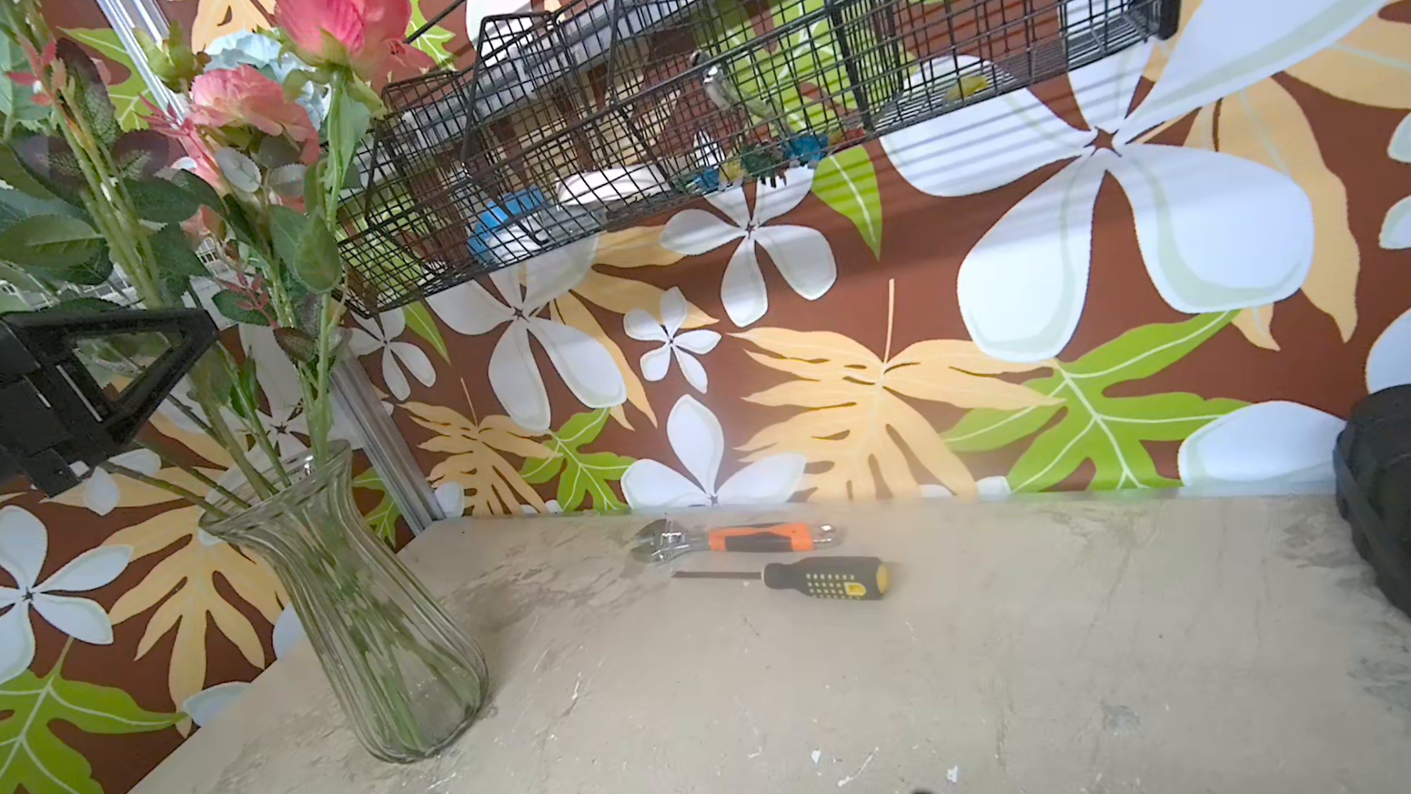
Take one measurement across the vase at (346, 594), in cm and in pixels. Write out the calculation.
Real size: about 21.4 cm
Edges: (279, 490), (444, 746)
Apparent size = sqrt((444 - 279)^2 + (746 - 490)^2) = 305 px
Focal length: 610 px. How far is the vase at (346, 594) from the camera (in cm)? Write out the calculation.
Distance from the camera = focal length * real size / apparent size = 610 * 21.4 / 305 = 42.8 cm
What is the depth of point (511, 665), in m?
0.519
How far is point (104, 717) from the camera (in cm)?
60.6
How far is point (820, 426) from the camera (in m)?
0.554
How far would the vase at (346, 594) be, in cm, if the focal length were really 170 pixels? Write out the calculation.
Distance from the camera = focal length * real size / apparent size = 170 * 21.4 / 305 = 11.9 cm
